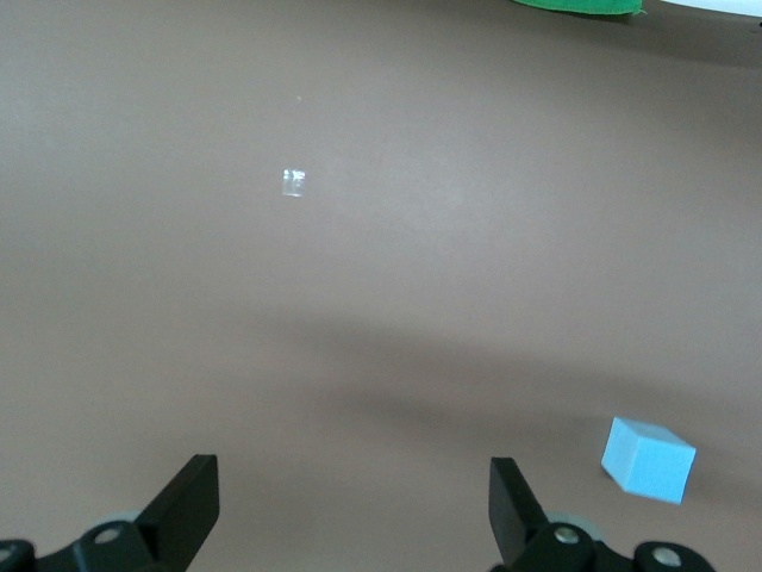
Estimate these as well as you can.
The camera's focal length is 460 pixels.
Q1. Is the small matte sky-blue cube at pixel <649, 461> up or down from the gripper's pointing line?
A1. down

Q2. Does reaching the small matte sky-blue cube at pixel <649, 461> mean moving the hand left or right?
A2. right

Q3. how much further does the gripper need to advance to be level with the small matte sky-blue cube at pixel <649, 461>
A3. 31.0 centimeters

